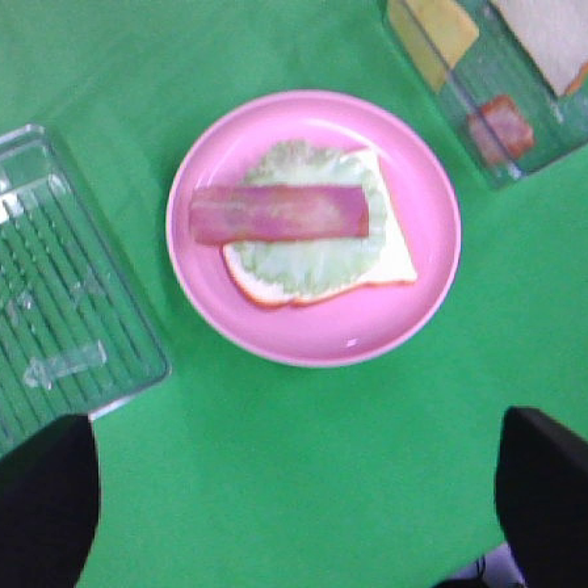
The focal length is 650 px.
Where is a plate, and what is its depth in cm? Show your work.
Pixel: (355, 327)
Edges: (167, 229), (460, 229)
Size in pixels = 460 - 167 = 293 px
Physical size ≈ 21.1 cm
Distance = focal length × physical size / size in pixels = 650 × 21.1 / 293 = 46.8 cm
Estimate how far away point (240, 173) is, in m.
0.49
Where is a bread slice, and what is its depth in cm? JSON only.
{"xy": [565, 33], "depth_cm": 50.1}
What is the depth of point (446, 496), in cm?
46.3
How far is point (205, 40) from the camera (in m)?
0.52
